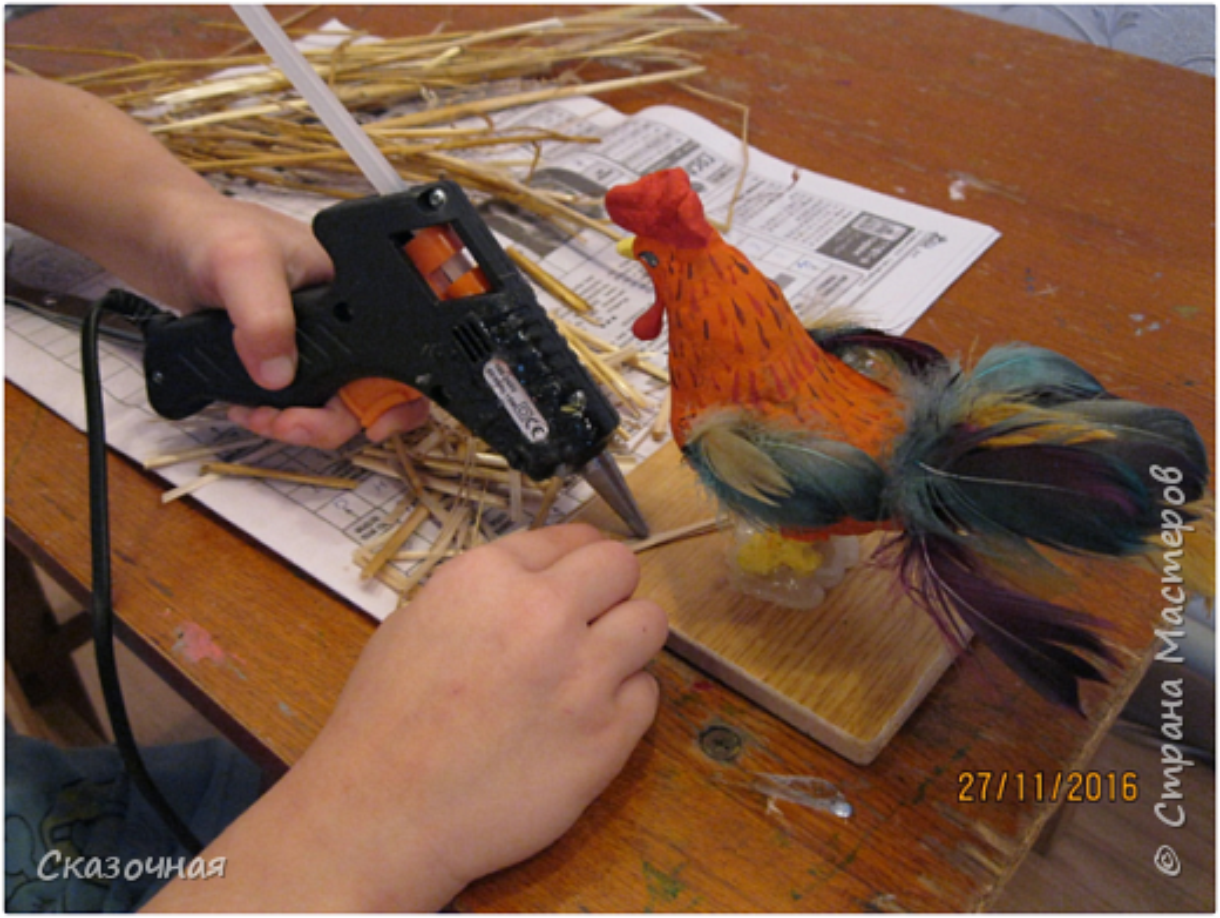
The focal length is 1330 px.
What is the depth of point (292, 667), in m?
0.396
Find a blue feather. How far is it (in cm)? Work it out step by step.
Location: (803, 475)
Edges: (683, 451), (880, 496)
Apparent size = √((880 - 683)² + (496 - 451)²) = 202 px
True size ≈ 5.2 cm
Depth = focal length · true size / apparent size = 1330 · 5.2 / 202 = 34.2 cm
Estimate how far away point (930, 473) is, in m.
0.336
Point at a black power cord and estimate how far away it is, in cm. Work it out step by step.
Location: (104, 559)
Edges: (95, 306), (193, 855)
Apparent size = √((193 - 95)² + (855 - 306)²) = 558 px
True size ≈ 17.8 cm
Depth = focal length · true size / apparent size = 1330 · 17.8 / 558 = 42.4 cm
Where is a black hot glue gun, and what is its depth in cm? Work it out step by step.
Location: (416, 341)
Edges: (153, 318), (618, 416)
Apparent size = √((618 - 153)² + (416 - 318)²) = 475 px
True size ≈ 14.0 cm
Depth = focal length · true size / apparent size = 1330 · 14.0 / 475 = 39.2 cm
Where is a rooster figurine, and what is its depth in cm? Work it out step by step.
Location: (906, 442)
Edges: (606, 207), (1207, 559)
Apparent size = √((1207 - 606)² + (559 - 207)²) = 696 px
True size ≈ 17.9 cm
Depth = focal length · true size / apparent size = 1330 · 17.9 / 696 = 34.2 cm
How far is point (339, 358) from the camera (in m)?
0.423
